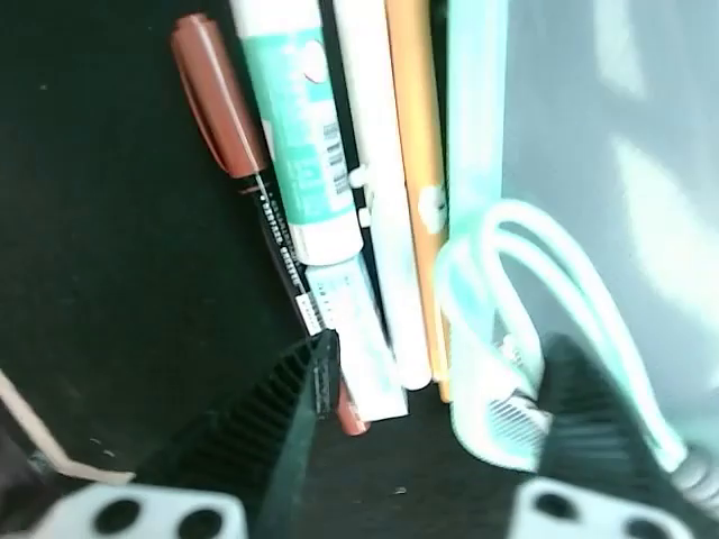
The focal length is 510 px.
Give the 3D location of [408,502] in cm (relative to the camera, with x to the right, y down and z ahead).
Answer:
(1.5, 9.6, 20.9)

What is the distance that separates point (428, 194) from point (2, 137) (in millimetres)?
132

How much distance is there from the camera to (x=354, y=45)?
0.130 meters

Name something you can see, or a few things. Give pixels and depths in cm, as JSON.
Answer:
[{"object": "brown-capped pen", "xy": [218, 97], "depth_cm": 13.7}, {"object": "white pen", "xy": [371, 167], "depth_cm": 14.2}, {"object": "teal-and-white marker", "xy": [297, 125], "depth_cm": 13.2}, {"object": "orange pencil", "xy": [421, 135], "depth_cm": 13.8}]

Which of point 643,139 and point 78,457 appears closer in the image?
point 643,139

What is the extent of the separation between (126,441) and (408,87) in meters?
0.173

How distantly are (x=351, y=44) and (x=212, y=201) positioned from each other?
6.6cm

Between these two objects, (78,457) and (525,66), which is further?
(78,457)

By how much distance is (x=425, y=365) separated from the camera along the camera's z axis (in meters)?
0.169

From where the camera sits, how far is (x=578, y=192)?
0.511ft

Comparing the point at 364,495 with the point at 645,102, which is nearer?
the point at 645,102

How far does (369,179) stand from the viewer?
14.4 centimetres

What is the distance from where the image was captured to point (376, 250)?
0.155m

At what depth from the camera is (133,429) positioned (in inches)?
7.87

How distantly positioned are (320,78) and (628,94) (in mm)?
87

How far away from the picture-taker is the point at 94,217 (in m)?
0.166

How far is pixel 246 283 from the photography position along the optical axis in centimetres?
17.3

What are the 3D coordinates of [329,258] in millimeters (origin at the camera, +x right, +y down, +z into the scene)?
(-12, -3, 148)
